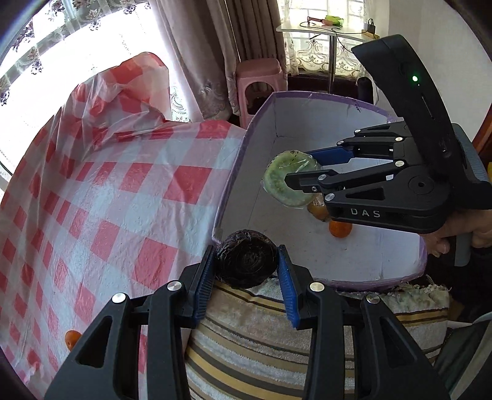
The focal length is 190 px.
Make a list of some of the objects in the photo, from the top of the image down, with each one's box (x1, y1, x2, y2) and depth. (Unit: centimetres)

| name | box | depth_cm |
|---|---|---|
| pink plastic stool | [236, 58, 287, 129] | 89.7 |
| white storage box | [213, 91, 427, 291] | 24.9 |

